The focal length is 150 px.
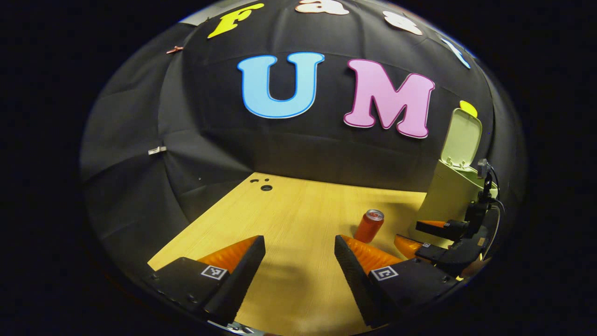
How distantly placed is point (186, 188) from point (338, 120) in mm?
824

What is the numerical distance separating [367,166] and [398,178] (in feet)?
0.547

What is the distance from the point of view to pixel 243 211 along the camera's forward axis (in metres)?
0.500

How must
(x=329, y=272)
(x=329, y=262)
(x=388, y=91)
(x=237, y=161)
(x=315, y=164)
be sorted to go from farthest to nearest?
(x=237, y=161), (x=315, y=164), (x=388, y=91), (x=329, y=262), (x=329, y=272)

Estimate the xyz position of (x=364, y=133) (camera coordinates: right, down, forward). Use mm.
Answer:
(250, -168, 507)

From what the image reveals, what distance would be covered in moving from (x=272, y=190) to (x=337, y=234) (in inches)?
13.99

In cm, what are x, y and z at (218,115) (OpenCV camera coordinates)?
(-36.3, -29.2, 56.7)

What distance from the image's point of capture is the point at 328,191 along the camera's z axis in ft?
2.189

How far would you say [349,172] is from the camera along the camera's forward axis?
0.633 metres

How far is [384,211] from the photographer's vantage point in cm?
51.7

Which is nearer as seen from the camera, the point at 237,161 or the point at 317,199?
the point at 317,199

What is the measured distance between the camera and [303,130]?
56.1 cm

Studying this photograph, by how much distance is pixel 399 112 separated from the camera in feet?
1.339

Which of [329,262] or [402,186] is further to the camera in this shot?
[402,186]

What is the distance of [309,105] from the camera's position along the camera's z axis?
0.492 meters

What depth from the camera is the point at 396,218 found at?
473 mm

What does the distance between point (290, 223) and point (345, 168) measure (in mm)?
351

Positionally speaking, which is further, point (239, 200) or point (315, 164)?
point (315, 164)

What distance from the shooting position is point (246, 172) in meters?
0.767

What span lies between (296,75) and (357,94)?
0.756ft

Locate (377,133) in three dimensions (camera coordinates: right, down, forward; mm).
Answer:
(297, -168, 489)

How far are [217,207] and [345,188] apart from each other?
1.892 ft

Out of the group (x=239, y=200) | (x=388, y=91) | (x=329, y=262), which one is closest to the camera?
(x=329, y=262)
